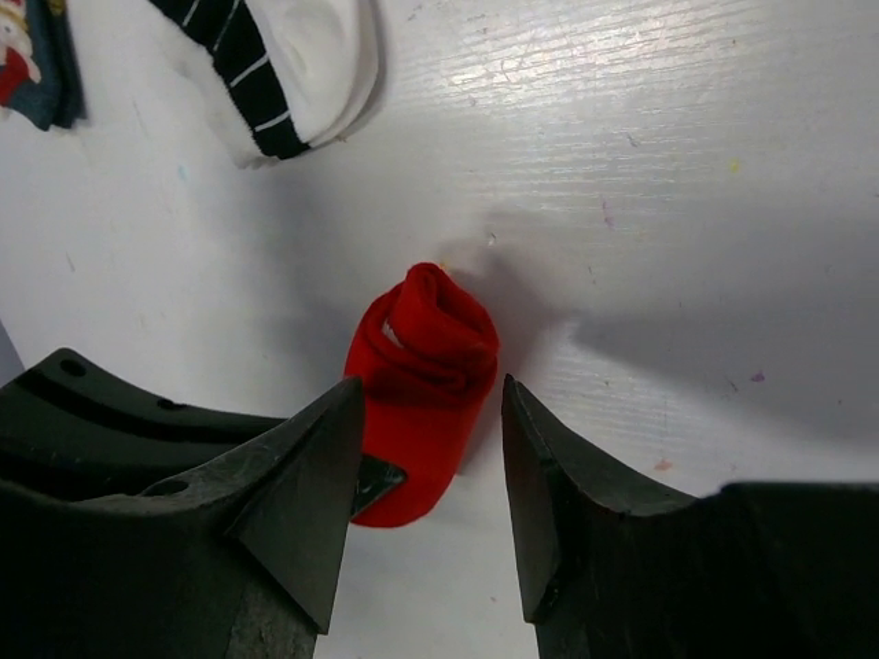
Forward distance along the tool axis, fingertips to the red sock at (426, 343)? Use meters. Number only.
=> 0.013
